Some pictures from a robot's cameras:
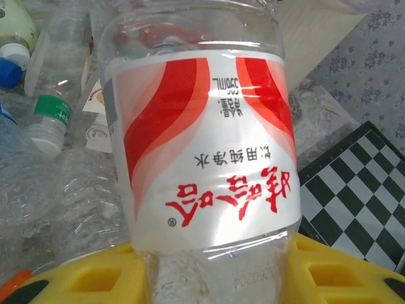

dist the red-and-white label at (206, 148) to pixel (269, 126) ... 2 cm
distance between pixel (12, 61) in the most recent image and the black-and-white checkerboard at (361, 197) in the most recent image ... 51 cm
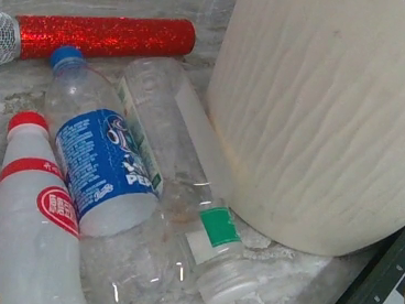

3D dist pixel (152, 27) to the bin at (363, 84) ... 29 cm
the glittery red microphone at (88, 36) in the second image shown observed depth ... 42 cm
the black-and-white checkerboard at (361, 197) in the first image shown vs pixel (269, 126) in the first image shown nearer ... pixel (269, 126) in the first image shown
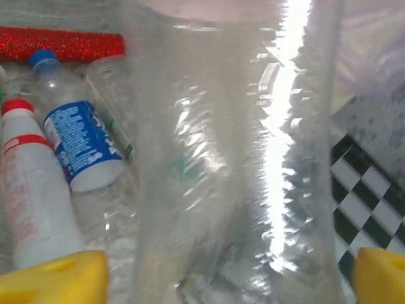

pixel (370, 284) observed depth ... 8 cm
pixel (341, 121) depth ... 69 cm
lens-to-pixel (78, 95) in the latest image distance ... 39 cm
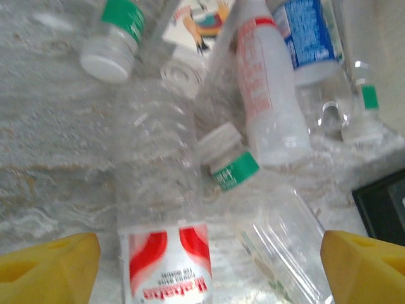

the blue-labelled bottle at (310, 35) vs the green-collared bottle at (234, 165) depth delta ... 5 cm
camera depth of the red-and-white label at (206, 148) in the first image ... 7 cm
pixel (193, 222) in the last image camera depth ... 16 cm
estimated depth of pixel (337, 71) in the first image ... 71 cm
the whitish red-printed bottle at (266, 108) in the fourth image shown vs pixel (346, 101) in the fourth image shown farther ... pixel (346, 101) in the fourth image shown
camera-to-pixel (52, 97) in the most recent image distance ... 21 cm
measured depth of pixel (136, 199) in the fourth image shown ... 17 cm
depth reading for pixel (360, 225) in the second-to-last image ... 44 cm
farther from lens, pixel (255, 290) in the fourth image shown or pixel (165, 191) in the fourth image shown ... pixel (255, 290) in the fourth image shown
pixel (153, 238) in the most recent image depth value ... 15 cm
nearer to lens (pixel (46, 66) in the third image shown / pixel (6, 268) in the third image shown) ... pixel (6, 268) in the third image shown
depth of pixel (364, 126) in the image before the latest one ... 66 cm
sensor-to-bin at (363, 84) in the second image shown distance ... 22 cm
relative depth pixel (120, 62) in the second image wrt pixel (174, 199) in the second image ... 13 cm
